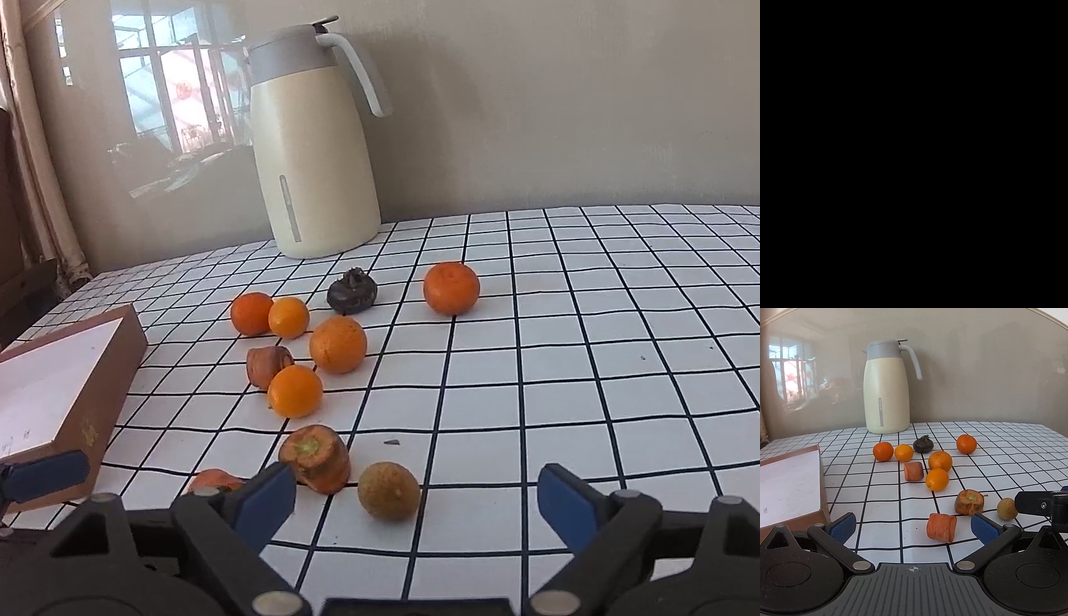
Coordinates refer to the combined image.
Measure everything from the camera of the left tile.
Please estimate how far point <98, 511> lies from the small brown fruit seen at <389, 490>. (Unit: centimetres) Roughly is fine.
Just about 14 cm.
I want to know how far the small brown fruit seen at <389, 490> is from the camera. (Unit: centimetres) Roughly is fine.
Depth: 19 cm.
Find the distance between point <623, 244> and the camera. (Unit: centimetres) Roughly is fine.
44 cm from the camera.
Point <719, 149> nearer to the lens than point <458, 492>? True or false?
false
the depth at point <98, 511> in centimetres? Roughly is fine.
About 7 cm.
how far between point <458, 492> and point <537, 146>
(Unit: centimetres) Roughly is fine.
49 cm
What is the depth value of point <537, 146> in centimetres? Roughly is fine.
I'd estimate 57 cm.
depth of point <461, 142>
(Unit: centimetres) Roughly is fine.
Close to 59 cm.
